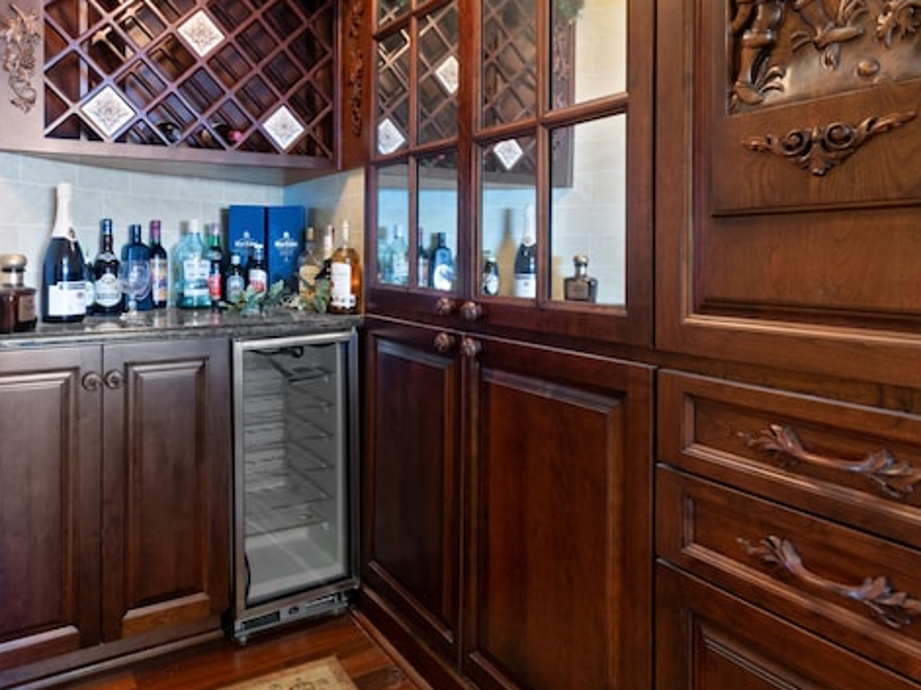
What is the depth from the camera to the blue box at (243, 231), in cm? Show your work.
Edges: (247, 204), (247, 266)
True size parallel to the image plane ≈ 23.6 cm
Size in pixels = 266 − 204 = 62 px
Focal length ≈ 620 px
Depth = focal length × true size ÷ size in pixels = 620 × 23.6 ÷ 62 = 236.0 cm
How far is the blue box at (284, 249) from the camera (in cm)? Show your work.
Edges: (290, 205), (290, 291)
True size parallel to the image plane ≈ 33.7 cm
Size in pixels = 291 − 205 = 86 px
Depth = focal length × true size ÷ size in pixels = 620 × 33.7 ÷ 86 = 243.0 cm
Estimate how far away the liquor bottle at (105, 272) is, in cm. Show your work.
Edges: (106, 218), (109, 315)
True size parallel to the image plane ≈ 32.0 cm
Size in pixels = √((109 − 106)² + (315 − 218)²) = 97 px
Depth = focal length × true size ÷ size in pixels = 620 × 32.0 ÷ 97 = 204.5 cm
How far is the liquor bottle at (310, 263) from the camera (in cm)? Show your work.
Edges: (313, 227), (301, 296)
True size parallel to the image plane ≈ 25.6 cm
Size in pixels = √((313 − 301)² + (296 − 227)²) = 70 px
Depth = focal length × true size ÷ size in pixels = 620 × 25.6 ÷ 70 = 226.7 cm
